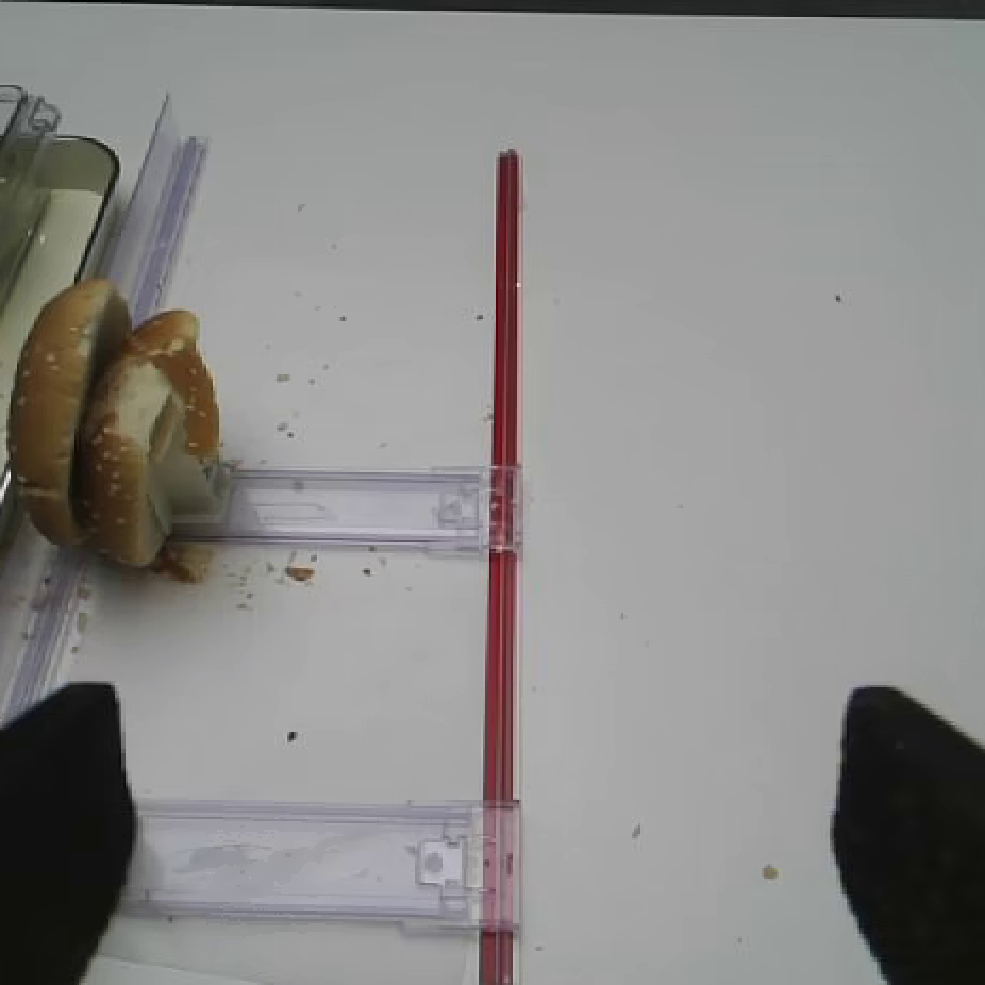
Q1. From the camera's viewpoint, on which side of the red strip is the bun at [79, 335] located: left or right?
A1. left

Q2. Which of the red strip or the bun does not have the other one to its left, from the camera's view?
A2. the bun

